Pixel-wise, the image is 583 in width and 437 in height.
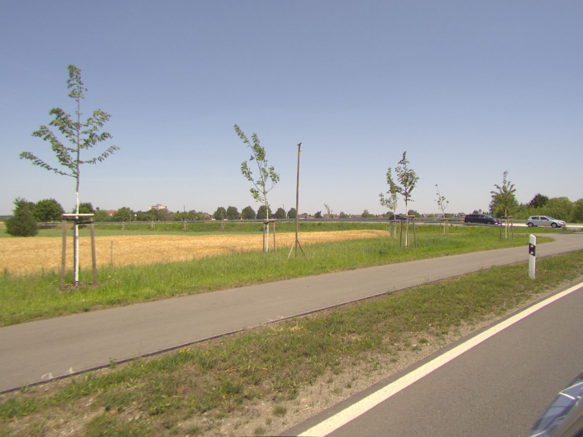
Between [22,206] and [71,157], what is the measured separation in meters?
64.5

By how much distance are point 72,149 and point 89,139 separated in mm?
489

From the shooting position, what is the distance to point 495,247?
1978cm

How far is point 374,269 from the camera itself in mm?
11749

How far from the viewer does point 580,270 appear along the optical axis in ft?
32.6

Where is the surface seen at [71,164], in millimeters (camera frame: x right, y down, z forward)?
(-5311, -1243, 8553)

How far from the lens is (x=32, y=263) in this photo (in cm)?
1376

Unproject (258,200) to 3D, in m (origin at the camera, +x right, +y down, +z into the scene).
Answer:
(-1.69, -0.89, 18.67)

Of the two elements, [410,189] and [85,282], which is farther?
[410,189]

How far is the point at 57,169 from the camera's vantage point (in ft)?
28.4

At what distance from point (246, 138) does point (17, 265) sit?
437 inches

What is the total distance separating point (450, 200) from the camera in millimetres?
37136

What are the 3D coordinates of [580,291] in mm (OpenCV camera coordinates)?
(5619, 1367, 7237)

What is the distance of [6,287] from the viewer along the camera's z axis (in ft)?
28.7

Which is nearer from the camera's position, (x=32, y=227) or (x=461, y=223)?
(x=461, y=223)

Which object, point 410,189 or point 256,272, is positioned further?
point 410,189

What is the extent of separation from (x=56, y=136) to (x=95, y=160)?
0.99 meters

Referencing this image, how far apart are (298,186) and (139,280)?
7.01 meters

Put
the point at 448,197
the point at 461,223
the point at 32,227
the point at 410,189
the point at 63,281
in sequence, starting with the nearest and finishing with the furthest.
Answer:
the point at 63,281
the point at 410,189
the point at 448,197
the point at 461,223
the point at 32,227

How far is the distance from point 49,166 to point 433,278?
10.00 meters

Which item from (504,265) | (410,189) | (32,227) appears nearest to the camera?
(504,265)

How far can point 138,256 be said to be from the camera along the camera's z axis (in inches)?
645

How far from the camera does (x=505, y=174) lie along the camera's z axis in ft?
89.3
